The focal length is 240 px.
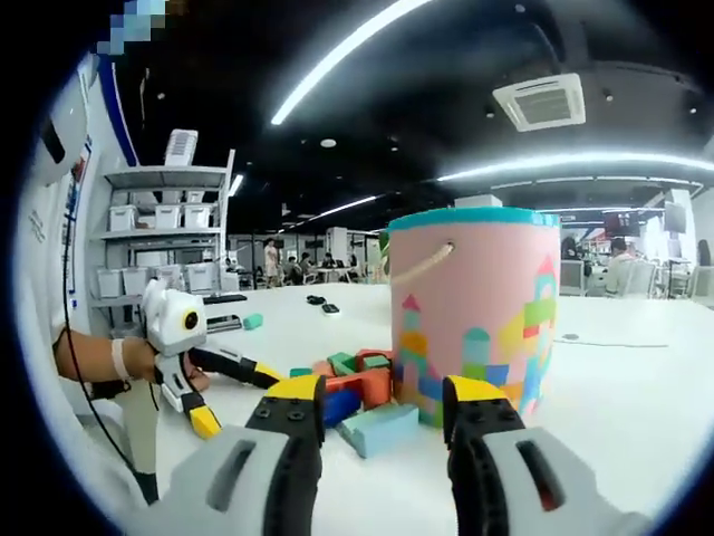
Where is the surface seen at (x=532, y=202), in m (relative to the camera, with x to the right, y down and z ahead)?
(3.995, -1.787, 4.805)

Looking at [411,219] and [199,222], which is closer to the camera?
[411,219]

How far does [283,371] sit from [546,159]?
437.4cm

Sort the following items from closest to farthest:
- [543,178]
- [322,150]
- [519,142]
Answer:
[519,142] → [322,150] → [543,178]

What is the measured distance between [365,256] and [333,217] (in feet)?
4.247

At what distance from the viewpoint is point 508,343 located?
0.512 ft

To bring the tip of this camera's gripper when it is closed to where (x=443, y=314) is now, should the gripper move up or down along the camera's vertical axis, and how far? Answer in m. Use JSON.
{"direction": "up", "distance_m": 0.023}

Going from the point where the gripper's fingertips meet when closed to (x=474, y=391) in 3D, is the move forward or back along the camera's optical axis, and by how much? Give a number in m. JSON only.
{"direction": "back", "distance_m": 0.042}

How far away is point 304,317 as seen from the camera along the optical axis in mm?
664

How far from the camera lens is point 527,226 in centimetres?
15.0

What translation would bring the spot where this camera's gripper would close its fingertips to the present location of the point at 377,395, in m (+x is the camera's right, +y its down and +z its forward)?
(-0.009, 0.068, 0.085)

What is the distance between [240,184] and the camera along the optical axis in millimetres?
3982

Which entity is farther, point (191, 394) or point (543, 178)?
point (543, 178)

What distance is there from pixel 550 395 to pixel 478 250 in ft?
0.674

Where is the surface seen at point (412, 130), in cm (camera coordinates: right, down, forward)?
(50.0, -195.4, 275.7)

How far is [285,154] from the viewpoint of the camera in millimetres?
3248

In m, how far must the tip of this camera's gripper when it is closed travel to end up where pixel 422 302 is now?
0.075

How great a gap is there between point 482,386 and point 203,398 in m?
0.303

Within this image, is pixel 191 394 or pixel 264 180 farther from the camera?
pixel 264 180

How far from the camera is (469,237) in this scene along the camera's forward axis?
162 millimetres

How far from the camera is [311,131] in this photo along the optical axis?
2715 millimetres

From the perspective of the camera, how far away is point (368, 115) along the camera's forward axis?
95.98 inches

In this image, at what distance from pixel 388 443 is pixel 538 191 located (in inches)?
242.19

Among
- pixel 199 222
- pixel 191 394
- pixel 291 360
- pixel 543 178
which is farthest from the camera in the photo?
pixel 543 178

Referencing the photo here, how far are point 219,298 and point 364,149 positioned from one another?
3.178 metres

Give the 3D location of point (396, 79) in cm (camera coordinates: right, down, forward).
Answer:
(21.0, -194.0, 175.9)

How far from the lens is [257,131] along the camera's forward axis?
8.125 ft
